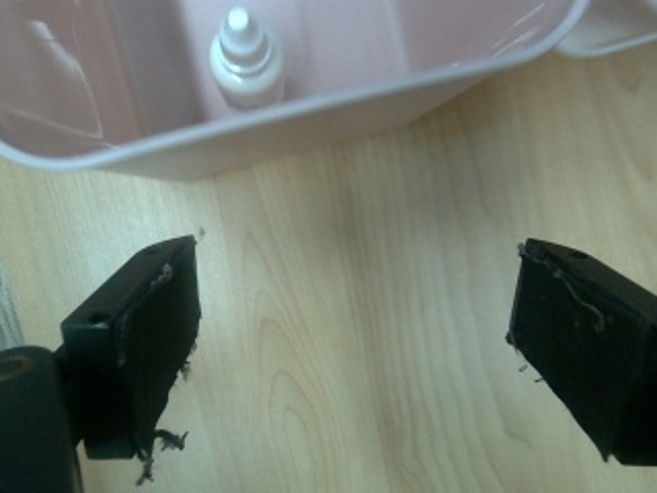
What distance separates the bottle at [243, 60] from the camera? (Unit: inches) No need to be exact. 6
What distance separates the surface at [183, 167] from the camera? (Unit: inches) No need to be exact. 6
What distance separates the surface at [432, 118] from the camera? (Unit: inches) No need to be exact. 9
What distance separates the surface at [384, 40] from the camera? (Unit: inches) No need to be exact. 9
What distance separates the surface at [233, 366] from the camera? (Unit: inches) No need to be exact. 9
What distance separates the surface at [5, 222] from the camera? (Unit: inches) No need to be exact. 9
